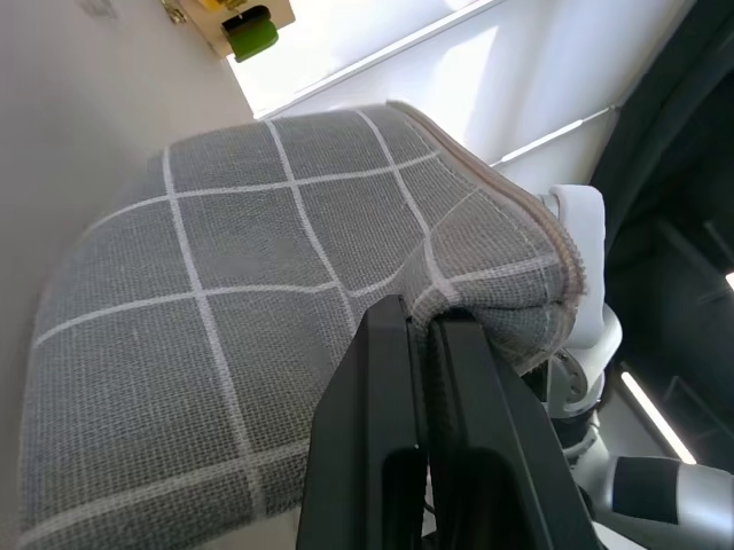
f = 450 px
Operator: From the camera's point of view, which is nearer: the grey plaid pouch at (219,298) or the spot at (290,179)?
Robot: the grey plaid pouch at (219,298)
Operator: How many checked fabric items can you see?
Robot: There is one checked fabric item.
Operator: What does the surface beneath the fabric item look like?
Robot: A plain, pale surface
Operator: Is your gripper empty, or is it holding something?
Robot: Holding something
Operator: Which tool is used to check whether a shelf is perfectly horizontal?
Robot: A spirit level
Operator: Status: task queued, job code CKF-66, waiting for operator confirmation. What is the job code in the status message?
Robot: CKF-66
Operator: depth from camera for the spot at (176,160)
Robot: 156 mm
